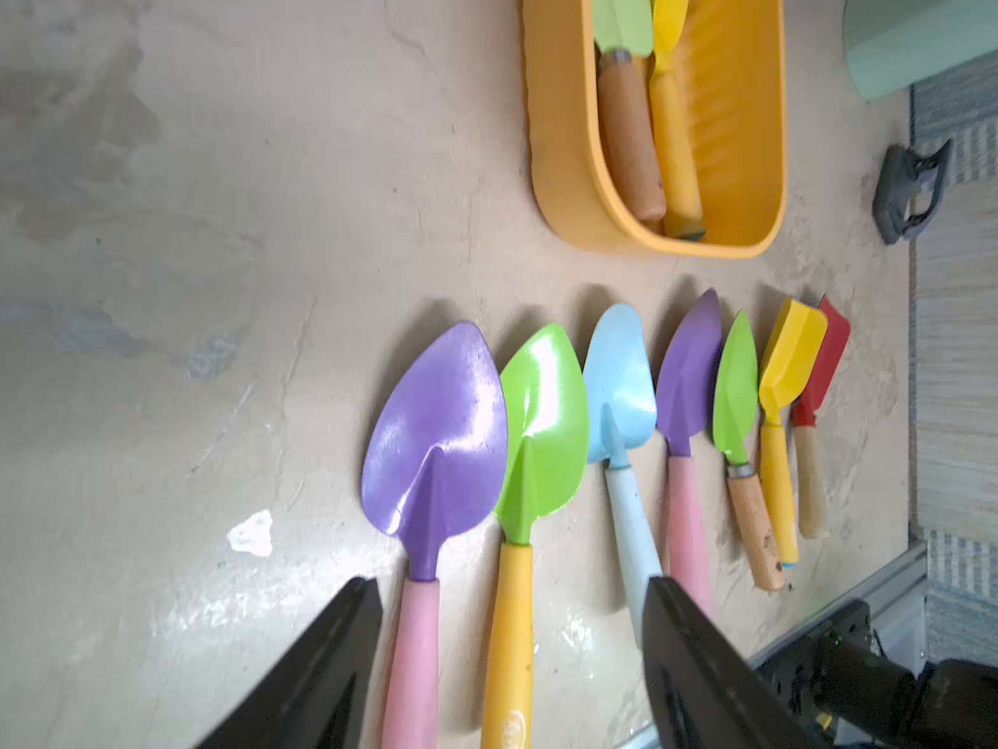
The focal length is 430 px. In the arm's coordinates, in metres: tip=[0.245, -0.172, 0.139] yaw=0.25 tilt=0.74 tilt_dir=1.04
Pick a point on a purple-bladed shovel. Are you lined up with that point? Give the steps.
Purple-bladed shovel: pixel (439, 442)
Going straight down, the gripper lands at: (376, 486)
Error right in the picture ≈ 0.028 m
Error up in the picture ≈ 0.016 m
Picture right, in the arm's axes = (cos(yaw), sin(yaw)) = (cos(0.25), sin(0.25)) = (0.969, 0.247)
Picture up, in the arm's axes = (-sin(yaw), cos(yaw)) = (-0.247, 0.969)
Move = error right · picture right + error up · picture up = 0.028 · (0.969, 0.247) + 0.016 · (-0.247, 0.969) = (0.023, 0.022) m
New position = tip + move = (0.245, -0.172) + (0.023, 0.022) = (0.268, -0.150) m
Distance to move = √(0.023² + 0.022²) = 0.032 m
Lined up (within 0.02 m)? 0.032 ≥ 0.02, so no
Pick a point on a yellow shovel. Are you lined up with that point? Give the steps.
Yellow shovel: pixel (790, 355)
Going straight down, the gripper lands at: (376, 486)
Error right in the picture ≈ 0.334 m
Error up in the picture ≈ 0.059 m
Picture right, in the arm's axes = (cos(yaw), sin(yaw)) = (cos(0.25), sin(0.25)) = (0.969, 0.247)
Picture up, in the arm's axes = (-sin(yaw), cos(yaw)) = (-0.247, 0.969)
Move = error right · picture right + error up · picture up = 0.334 · (0.969, 0.247) + 0.059 · (-0.247, 0.969) = (0.309, 0.140) m
New position = tip + move = (0.245, -0.172) + (0.309, 0.140) = (0.554, -0.032) m
Distance to move = √(0.309² + 0.140²) = 0.339 m
Lined up (within 0.02 m)? 0.339 ≥ 0.02, so no
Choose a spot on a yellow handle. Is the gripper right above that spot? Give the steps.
Yellow handle: pixel (511, 646)
Going straight down, the gripper lands at: (376, 486)
Error right in the picture ≈ 0.066 m
Error up in the picture ≈ -0.084 m
Picture right, in the arm's axes = (cos(yaw), sin(yaw)) = (cos(0.25), sin(0.25)) = (0.969, 0.247)
Picture up, in the arm's axes = (-sin(yaw), cos(yaw)) = (-0.247, 0.969)
Move = error right · picture right + error up · picture up = 0.066 · (0.969, 0.247) + (-0.084) · (-0.247, 0.969) = (0.085, -0.065) m
New position = tip + move = (0.245, -0.172) + (0.085, -0.065) = (0.330, -0.237) m
Distance to move = √(0.085² + (-0.065)²) = 0.107 m
Lined up (within 0.02 m)? 0.107 ≥ 0.02, so no
